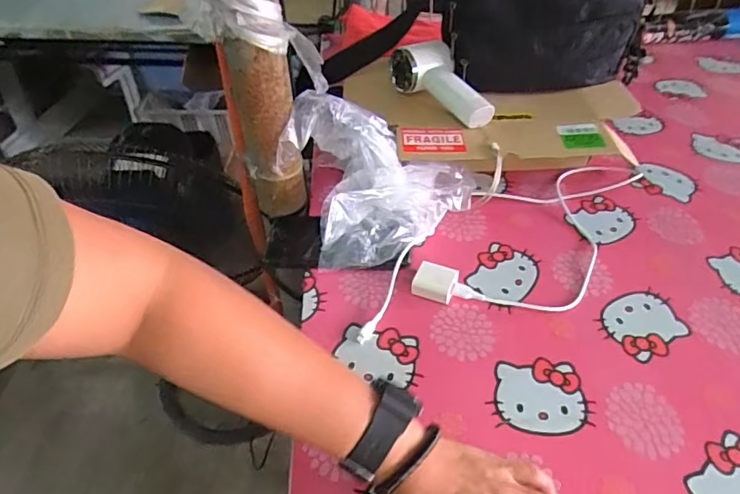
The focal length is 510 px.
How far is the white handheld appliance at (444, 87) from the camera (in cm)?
67.3
